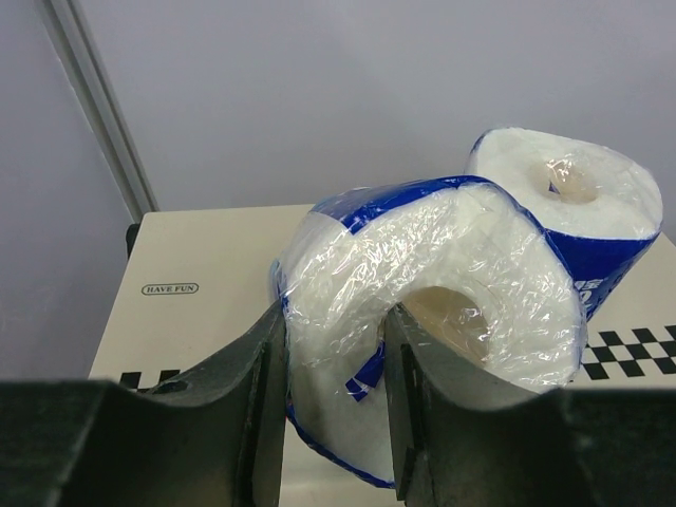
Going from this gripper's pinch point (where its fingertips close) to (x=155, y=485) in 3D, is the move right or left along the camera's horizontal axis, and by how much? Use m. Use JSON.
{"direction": "left", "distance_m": 0.019}

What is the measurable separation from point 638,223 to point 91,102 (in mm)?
571

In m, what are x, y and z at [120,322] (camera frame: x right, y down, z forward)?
(-0.160, 0.048, 0.295)

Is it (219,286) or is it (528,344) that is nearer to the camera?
(528,344)

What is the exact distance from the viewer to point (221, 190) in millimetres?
607

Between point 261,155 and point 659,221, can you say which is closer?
point 659,221

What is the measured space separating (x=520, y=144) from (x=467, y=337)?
164 millimetres

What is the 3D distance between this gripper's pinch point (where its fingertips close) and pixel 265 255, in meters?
0.206

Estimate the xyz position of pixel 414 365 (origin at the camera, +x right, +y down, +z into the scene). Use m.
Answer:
(0.015, 0.023, 0.087)

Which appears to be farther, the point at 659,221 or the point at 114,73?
the point at 114,73

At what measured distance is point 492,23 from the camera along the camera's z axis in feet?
1.418

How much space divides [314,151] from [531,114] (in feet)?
0.900

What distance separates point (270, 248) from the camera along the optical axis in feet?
1.146

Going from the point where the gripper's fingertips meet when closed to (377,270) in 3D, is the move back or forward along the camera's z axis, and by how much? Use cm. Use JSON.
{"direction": "back", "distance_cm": 2.4}

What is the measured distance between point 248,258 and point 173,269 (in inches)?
2.35

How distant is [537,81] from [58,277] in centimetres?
59.8

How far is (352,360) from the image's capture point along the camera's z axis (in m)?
0.128

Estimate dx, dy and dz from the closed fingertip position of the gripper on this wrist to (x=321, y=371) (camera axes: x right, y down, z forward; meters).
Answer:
(-0.005, 0.017, -0.023)

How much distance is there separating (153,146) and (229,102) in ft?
0.443

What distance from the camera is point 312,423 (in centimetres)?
13.0

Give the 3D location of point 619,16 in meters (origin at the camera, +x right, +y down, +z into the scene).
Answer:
(0.282, -0.245, 0.419)

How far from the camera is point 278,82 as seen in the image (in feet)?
1.612

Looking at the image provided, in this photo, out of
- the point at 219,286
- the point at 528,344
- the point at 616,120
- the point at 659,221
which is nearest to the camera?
the point at 528,344

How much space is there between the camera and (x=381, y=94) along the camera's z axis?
0.494m

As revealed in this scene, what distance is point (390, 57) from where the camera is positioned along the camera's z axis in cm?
46.3

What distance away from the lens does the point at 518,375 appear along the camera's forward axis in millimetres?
137

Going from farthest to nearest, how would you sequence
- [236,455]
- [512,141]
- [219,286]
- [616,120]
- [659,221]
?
[616,120] → [219,286] → [512,141] → [659,221] → [236,455]
